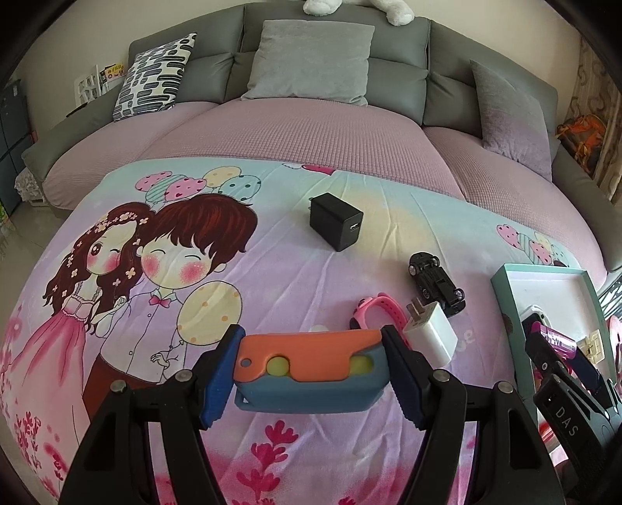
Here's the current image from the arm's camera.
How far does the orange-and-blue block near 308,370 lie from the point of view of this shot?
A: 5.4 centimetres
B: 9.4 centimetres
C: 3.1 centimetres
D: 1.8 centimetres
B
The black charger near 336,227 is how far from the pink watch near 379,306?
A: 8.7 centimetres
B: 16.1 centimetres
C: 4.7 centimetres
A
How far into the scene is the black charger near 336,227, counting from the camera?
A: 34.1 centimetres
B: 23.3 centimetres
B
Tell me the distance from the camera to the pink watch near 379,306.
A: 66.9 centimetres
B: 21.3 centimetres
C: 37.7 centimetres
B
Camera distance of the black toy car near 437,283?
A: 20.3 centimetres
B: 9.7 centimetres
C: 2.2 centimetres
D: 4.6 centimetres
A
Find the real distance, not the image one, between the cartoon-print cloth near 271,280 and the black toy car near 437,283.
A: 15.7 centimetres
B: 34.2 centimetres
A
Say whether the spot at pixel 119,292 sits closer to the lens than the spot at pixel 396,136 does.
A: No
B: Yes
B
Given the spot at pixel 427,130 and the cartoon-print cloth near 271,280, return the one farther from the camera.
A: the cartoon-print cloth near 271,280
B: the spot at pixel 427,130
B
